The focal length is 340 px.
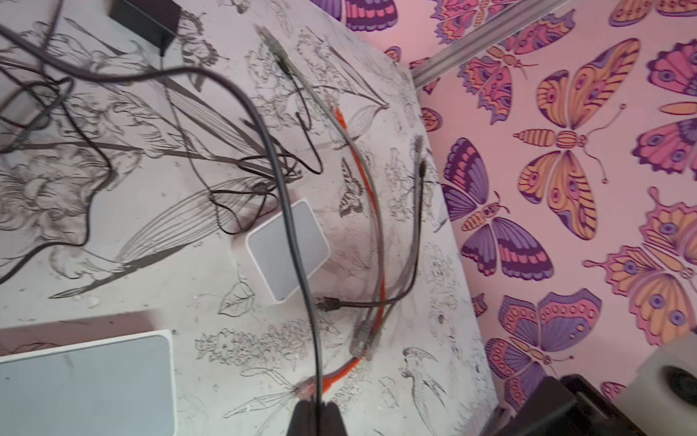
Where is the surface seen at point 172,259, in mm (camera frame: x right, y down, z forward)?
(-142, 31, 261)

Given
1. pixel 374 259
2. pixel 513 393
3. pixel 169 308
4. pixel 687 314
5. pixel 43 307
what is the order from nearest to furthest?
pixel 43 307, pixel 169 308, pixel 374 259, pixel 687 314, pixel 513 393

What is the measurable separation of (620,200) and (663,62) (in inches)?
8.59

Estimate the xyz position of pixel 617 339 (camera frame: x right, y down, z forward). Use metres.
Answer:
(0.475, 0.205, 0.659)

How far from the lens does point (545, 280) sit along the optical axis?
2.367 feet

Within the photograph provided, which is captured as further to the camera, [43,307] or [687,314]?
[687,314]

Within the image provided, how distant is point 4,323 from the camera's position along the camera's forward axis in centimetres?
17.6

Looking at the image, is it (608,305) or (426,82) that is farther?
(426,82)

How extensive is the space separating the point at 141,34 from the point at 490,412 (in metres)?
0.779

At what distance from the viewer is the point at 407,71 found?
0.818m

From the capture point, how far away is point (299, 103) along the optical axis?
449 mm

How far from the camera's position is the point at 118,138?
25.1 cm

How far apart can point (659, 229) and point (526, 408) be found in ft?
1.891

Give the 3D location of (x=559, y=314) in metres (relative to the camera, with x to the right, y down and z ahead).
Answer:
(0.406, 0.177, 0.709)

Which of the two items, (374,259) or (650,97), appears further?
(650,97)

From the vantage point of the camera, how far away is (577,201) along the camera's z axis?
0.693 metres

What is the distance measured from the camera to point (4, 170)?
0.190m

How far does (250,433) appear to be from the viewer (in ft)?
0.906

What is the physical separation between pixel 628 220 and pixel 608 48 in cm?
28.9

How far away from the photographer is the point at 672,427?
7.98 inches

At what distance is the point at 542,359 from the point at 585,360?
0.070 m

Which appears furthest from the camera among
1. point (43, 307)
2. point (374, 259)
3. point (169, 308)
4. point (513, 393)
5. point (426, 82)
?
point (426, 82)

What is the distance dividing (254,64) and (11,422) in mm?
366
